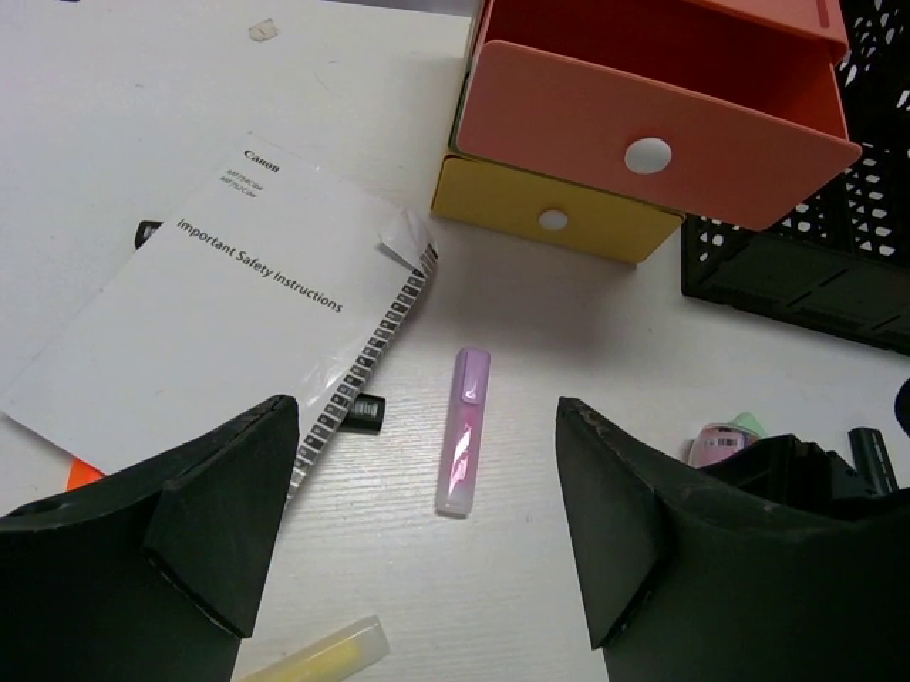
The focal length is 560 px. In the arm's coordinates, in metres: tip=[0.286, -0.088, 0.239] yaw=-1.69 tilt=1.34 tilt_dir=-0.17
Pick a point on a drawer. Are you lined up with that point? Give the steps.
Drawer: at (516, 202)
Going straight down, the gripper lands at: (358, 527)
Gap right in the image ~ 0.100 m
Gap up in the image ~ 0.237 m
Image right, in the arm's axes = (cos(yaw), sin(yaw)) = (cos(-1.69), sin(-1.69)) = (-0.119, -0.993)
Image up, in the arm's axes = (-sin(yaw), cos(yaw)) = (0.993, -0.119)
Move = gap right * image right + gap up * image up = 0.100 * (-0.119, -0.993) + 0.237 * (0.993, -0.119) = (0.223, -0.128) m
Target = tip + move = (0.286, -0.088) + (0.223, -0.128) = (0.509, -0.216) m
Distance to move = sqrt(0.223**2 + (-0.128)**2) = 0.257 m
Lined up (within 0.02 m)? 0.257 >= 0.02, so no
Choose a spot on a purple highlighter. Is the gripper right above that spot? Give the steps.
Purple highlighter: at (472, 365)
Going straight down, the gripper lands at: (358, 527)
Gap right in the image ~ 0.071 m
Gap up in the image ~ 0.110 m
Image right, in the arm's axes = (cos(yaw), sin(yaw)) = (cos(-1.69), sin(-1.69)) = (-0.119, -0.993)
Image up, in the arm's axes = (-sin(yaw), cos(yaw)) = (0.993, -0.119)
Move = gap right * image right + gap up * image up = 0.071 * (-0.119, -0.993) + 0.110 * (0.993, -0.119) = (0.101, -0.084) m
Target = tip + move = (0.286, -0.088) + (0.101, -0.084) = (0.387, -0.172) m
Distance to move = sqrt(0.101**2 + (-0.084)**2) = 0.131 m
Lined up (within 0.02 m)? 0.131 >= 0.02, so no
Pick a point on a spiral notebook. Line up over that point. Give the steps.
Spiral notebook: at (279, 284)
Going straight down, the gripper lands at: (358, 527)
Gap right in the image ~ -0.068 m
Gap up in the image ~ 0.154 m
Image right, in the arm's axes = (cos(yaw), sin(yaw)) = (cos(-1.69), sin(-1.69)) = (-0.119, -0.993)
Image up, in the arm's axes = (-sin(yaw), cos(yaw)) = (0.993, -0.119)
Move = gap right * image right + gap up * image up = -0.068 * (-0.119, -0.993) + 0.154 * (0.993, -0.119) = (0.161, 0.049) m
Target = tip + move = (0.286, -0.088) + (0.161, 0.049) = (0.447, -0.039) m
Distance to move = sqrt(0.161**2 + 0.049**2) = 0.168 m
Lined up to begin with (within 0.02 m)? 0.168 >= 0.02, so no
